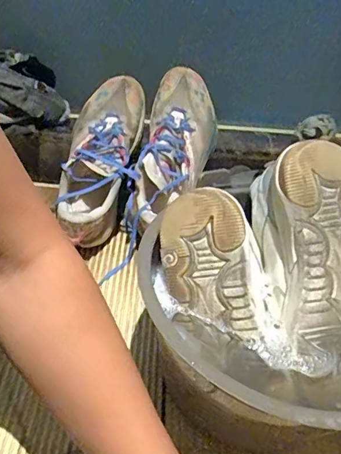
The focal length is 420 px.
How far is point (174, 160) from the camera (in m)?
0.610
